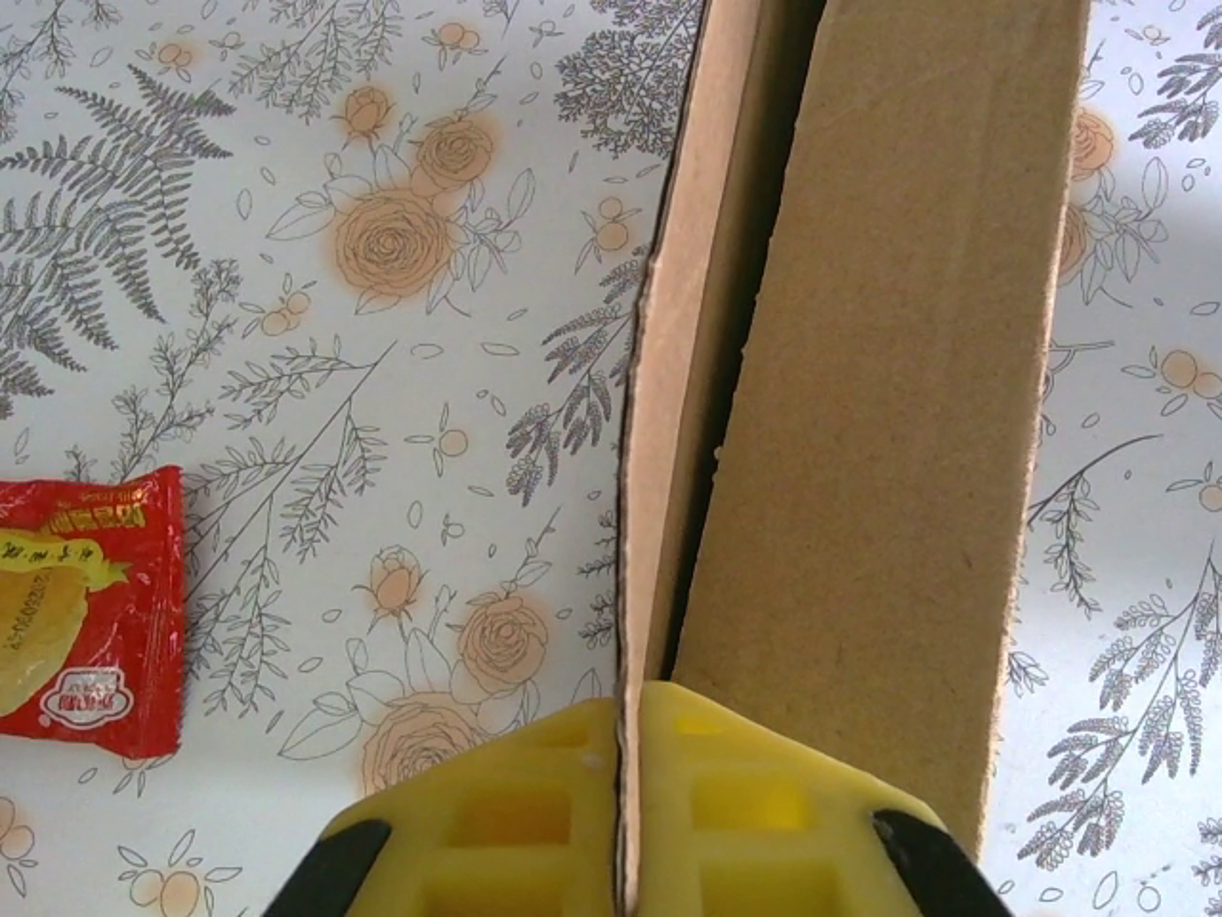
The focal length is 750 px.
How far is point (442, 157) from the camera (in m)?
0.27
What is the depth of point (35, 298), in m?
0.26
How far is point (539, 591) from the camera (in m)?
0.23
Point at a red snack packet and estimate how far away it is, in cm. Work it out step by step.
Pixel: (90, 553)
Edge pixels: (92, 484), (92, 742)
Size in the image = 742 − 484 = 258 px
True size ≈ 7.8 cm
Depth = focal length × true size ÷ size in the image = 750 × 7.8 ÷ 258 = 22.7 cm
